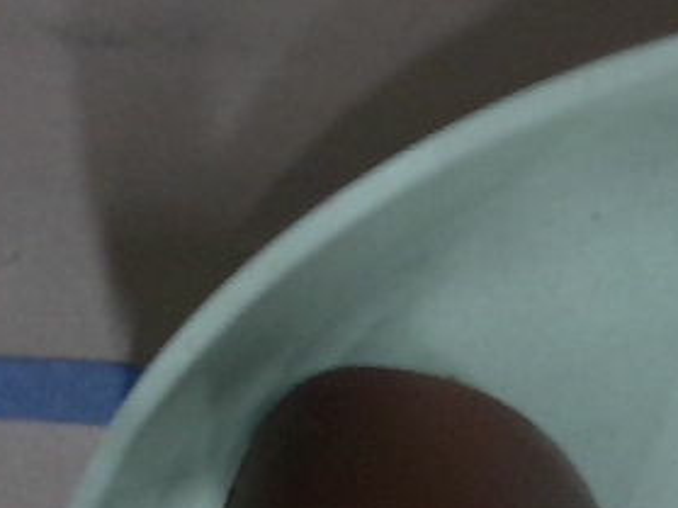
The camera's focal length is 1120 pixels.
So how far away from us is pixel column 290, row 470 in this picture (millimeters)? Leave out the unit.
125
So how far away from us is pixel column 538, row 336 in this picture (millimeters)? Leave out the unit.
140
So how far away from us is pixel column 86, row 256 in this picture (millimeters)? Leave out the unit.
141
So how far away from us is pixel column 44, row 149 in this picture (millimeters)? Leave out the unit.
135
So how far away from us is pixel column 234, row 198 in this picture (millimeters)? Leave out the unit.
136
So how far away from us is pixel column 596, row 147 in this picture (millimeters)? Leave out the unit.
119
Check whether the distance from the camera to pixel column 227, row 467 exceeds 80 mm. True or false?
true
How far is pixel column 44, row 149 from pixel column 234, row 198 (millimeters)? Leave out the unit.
23
